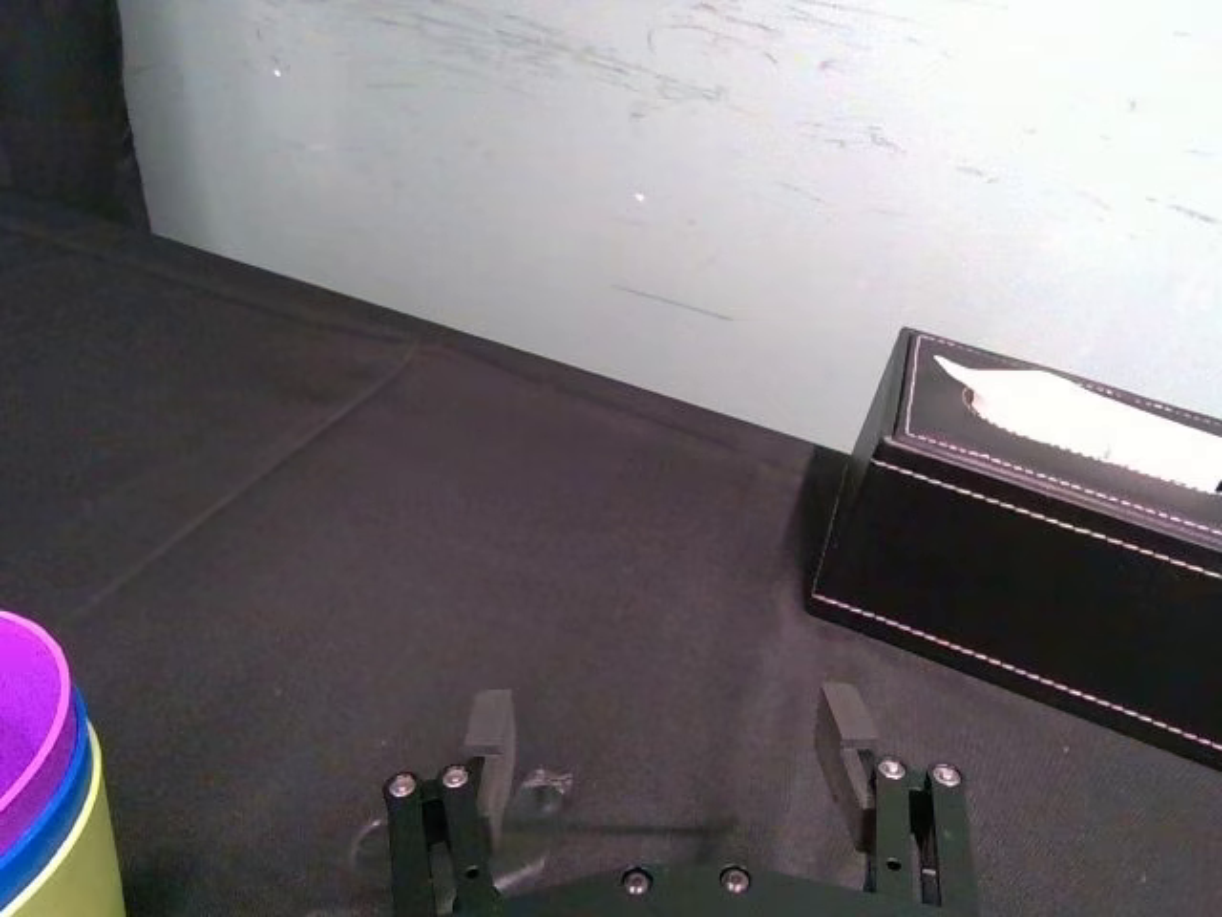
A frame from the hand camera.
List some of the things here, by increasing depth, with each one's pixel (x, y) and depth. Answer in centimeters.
1. blue cup: [31, 853], 13.0 cm
2. clear plastic object: [533, 814], 24.2 cm
3. black leather tissue box: [1075, 579], 28.5 cm
4. white tissue: [1039, 405], 31.9 cm

